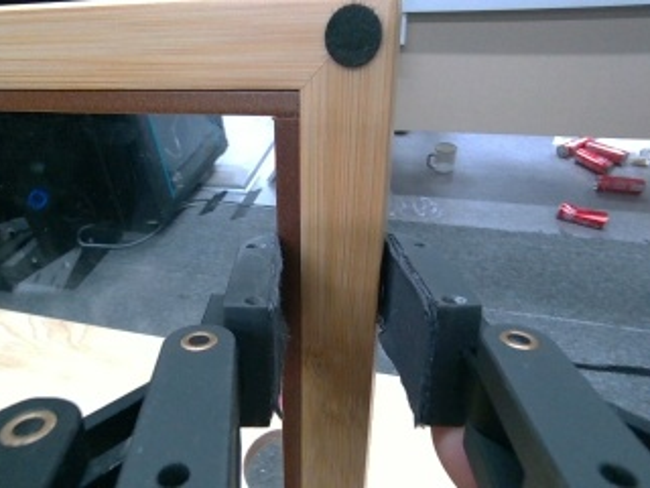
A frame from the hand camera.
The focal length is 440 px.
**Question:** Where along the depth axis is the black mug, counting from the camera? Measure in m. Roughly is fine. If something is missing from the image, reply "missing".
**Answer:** missing

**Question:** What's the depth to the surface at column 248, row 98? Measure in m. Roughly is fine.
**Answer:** 0.1 m

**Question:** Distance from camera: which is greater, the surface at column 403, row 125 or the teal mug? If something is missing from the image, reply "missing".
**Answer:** missing

